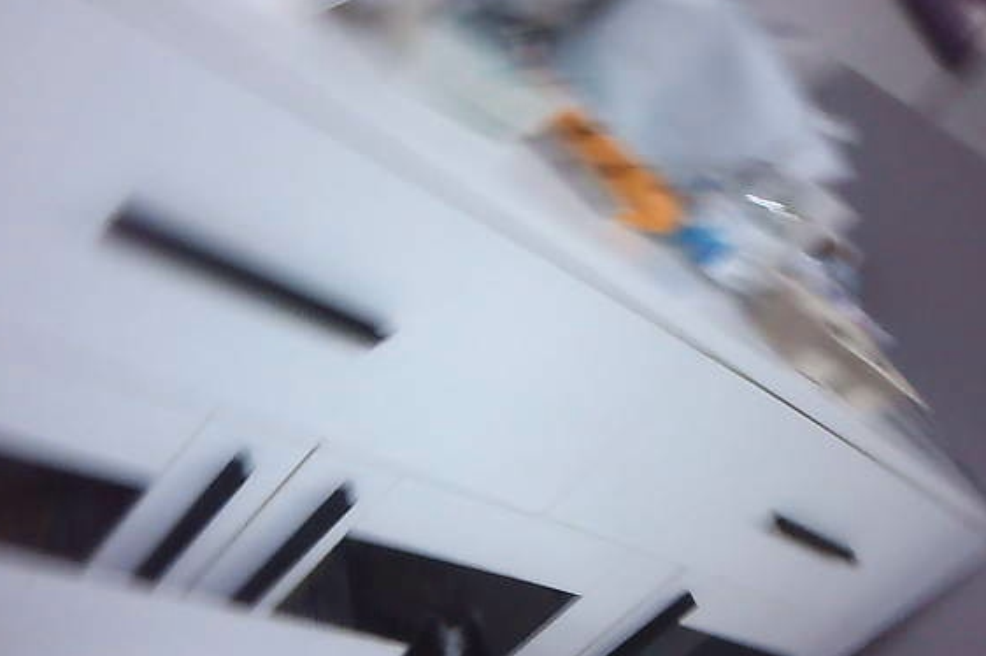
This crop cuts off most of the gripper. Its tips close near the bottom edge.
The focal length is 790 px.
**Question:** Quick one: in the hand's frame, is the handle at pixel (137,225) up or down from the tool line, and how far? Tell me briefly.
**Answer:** Move 2.2 inches down.

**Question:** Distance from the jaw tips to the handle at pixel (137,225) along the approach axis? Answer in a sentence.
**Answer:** Ignoring sideways offset, the handle at pixel (137,225) is ahead of the fingertips along the gripper's pointing direction by 10.6 inches.

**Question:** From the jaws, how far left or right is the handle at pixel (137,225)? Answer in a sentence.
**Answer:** The left-right offset of the handle at pixel (137,225) with respect to the end effector is 6.7 inches left.

